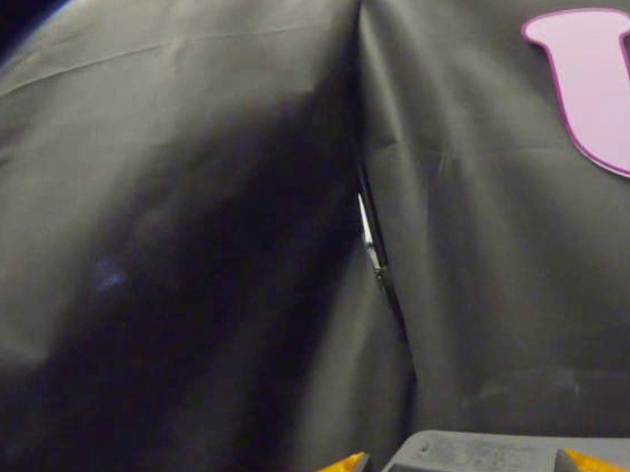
(1) Need the farther of the point at <624, 163> and the point at <229, 174> from the camera.
Solution: the point at <229, 174>
(2) Which is the more distant of the point at <560, 114> and the point at <363, 89>?
Solution: the point at <363, 89>
(3) What depth does the camera see the point at <485, 292> at in cm?
Solution: 27.3 centimetres
(4) Where along the depth axis is the point at <224, 160>, counting from the camera in cm?
Solution: 30.2 centimetres
(5) Report the point-to-point distance between the point at <560, 114> and the point at <484, 335>. Measure in cm.
Solution: 21.9 centimetres
(6) I want to know how far the point at <484, 335> is from the camera. Measure in cm.
Solution: 27.7 centimetres
